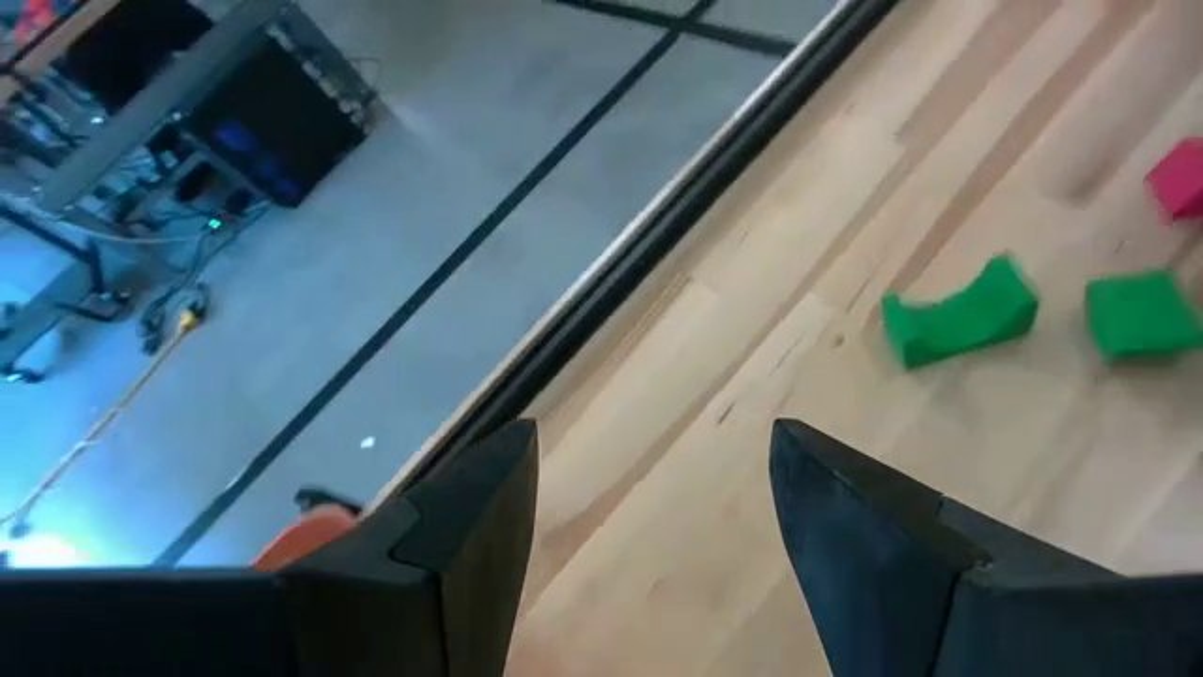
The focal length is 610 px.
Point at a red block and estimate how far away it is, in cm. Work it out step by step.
Location: (1168, 179)
Opposite edges: (1174, 149), (1174, 219)
Span in the image = 219 − 149 = 70 px
Real span ≈ 3.4 cm
Distance from the camera = focal length × real span / span in the image = 610 × 3.4 / 70 = 29.6 cm
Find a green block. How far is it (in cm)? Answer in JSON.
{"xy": [984, 316], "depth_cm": 28.9}
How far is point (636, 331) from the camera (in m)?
0.389
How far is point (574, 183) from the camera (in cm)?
184.1
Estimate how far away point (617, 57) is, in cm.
206.7
